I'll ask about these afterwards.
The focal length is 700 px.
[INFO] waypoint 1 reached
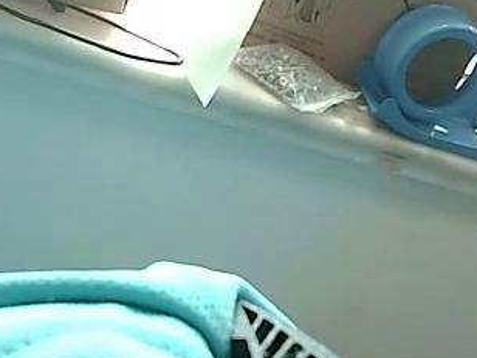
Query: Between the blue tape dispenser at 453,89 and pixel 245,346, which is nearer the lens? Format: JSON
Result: {"estimate": "pixel 245,346"}
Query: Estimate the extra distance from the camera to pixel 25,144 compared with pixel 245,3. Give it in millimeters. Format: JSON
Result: {"estimate_mm": 81}
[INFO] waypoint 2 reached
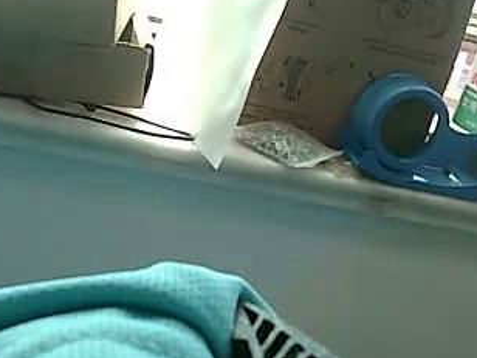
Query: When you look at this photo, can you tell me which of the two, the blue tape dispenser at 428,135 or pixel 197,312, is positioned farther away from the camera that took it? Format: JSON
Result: {"estimate": "blue tape dispenser at 428,135"}
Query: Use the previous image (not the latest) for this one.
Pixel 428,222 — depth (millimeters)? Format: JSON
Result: {"estimate_mm": 535}
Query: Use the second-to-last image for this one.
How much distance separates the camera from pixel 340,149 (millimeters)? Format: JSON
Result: {"estimate_mm": 489}
